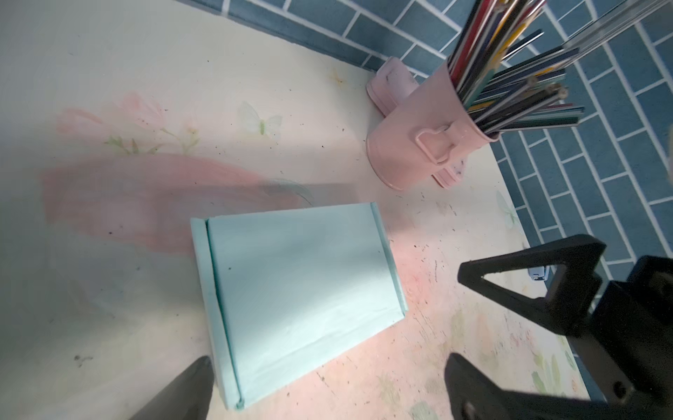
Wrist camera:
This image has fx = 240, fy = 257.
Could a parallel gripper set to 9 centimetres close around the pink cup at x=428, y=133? no
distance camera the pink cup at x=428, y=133 The pink cup at x=428, y=133 sits about 24.4 centimetres away.
